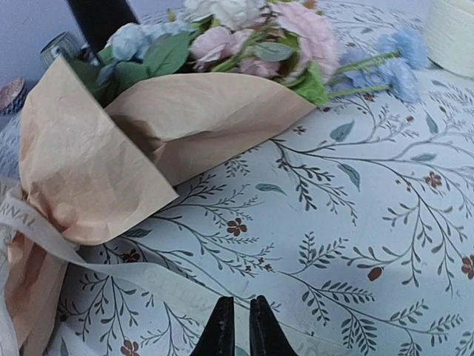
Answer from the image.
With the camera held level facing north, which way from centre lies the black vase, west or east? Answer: West.
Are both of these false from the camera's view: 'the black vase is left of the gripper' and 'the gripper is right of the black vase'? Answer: No.
